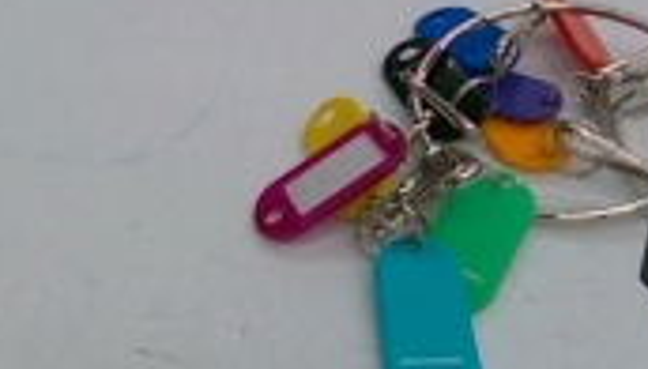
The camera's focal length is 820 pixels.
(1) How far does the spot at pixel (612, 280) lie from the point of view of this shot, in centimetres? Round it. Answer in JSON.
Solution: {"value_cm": 23}
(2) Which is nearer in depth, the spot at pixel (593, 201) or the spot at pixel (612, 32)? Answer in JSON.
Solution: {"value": "spot at pixel (593, 201)"}
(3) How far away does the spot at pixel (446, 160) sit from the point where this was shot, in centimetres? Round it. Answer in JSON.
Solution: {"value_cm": 24}
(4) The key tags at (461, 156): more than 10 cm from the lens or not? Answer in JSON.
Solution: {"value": true}
